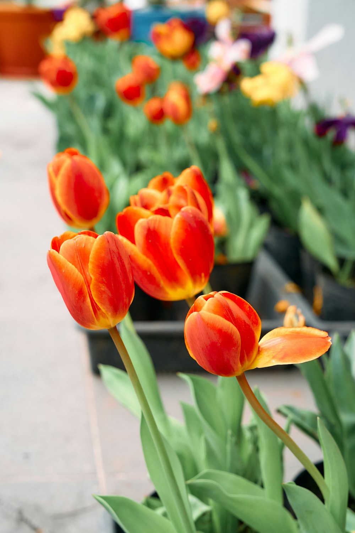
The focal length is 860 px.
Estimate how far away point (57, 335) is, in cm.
123.4
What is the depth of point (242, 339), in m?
0.535
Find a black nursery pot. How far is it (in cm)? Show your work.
Location: (285, 251)
Edge pixels: (272, 225), (300, 284)
Apparent size = √((300 - 272)² + (284 - 225)²) = 65 px
True size ≈ 10.5 cm
Depth = focal length × true size / apparent size = 860 × 10.5 / 65 = 138.9 cm
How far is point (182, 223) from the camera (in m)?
0.579
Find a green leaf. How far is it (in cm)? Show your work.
Location: (269, 456)
Edge pixels: (256, 387), (276, 501)
Apparent size = √((276 - 256)² + (501 - 387)²) = 116 px
True size ≈ 9.0 cm
Depth = focal length × true size / apparent size = 860 × 9.0 / 116 = 66.7 cm
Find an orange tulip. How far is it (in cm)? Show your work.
Location: (240, 335)
Edge pixels: (185, 327), (325, 352)
Apparent size = √((325 - 185)² + (352 - 327)²) = 142 px
True size ≈ 8.9 cm
Depth = focal length × true size / apparent size = 860 × 8.9 / 142 = 53.9 cm
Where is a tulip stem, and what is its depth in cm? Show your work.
Location: (282, 435)
Edge pixels: (236, 376), (328, 494)
Apparent size = √((328 - 236)² + (494 - 376)²) = 150 px
True size ≈ 9.8 cm
Depth = focal length × true size / apparent size = 860 × 9.8 / 150 = 56.2 cm
